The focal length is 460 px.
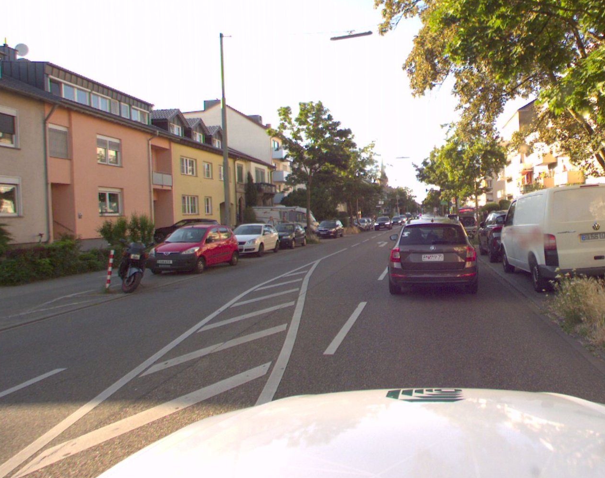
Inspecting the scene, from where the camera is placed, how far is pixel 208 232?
16.7 m

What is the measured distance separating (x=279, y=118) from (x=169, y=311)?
22.6m

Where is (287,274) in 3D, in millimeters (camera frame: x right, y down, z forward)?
(-240, 969, 13628)

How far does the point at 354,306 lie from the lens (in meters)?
7.84

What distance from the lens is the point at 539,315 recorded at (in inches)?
250

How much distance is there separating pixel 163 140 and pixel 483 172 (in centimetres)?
2390

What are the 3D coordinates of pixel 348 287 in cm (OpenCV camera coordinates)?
(108, 103, 1002)

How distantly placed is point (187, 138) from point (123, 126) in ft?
31.5

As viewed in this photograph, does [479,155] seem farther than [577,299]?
Yes

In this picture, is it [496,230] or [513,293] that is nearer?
[513,293]

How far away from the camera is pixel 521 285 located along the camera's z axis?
8909 mm

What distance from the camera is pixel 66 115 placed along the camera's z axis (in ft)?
91.8

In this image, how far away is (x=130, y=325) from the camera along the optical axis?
831 cm

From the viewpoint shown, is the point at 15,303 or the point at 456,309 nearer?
the point at 456,309

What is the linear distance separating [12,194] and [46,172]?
187cm

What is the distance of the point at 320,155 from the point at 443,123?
7.66 meters

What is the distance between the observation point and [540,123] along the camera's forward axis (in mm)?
17637

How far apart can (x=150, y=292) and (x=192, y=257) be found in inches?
125

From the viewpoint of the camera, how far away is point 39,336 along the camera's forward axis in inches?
325

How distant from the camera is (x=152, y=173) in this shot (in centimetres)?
3507

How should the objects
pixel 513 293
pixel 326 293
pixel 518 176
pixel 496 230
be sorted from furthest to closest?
pixel 518 176
pixel 496 230
pixel 326 293
pixel 513 293

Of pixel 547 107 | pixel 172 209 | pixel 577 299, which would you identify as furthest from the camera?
pixel 172 209

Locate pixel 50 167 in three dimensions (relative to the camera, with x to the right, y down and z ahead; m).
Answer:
(-12.01, -3.67, 27.06)
